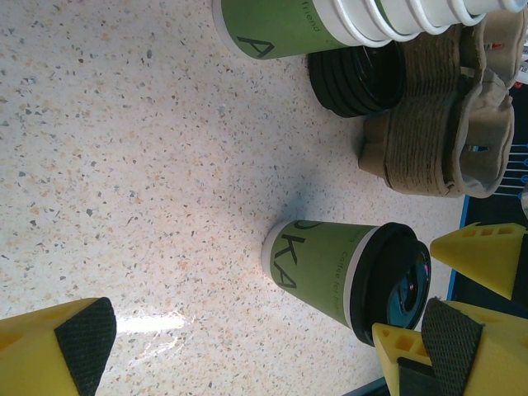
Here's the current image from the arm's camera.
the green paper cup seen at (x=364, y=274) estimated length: 12 cm.
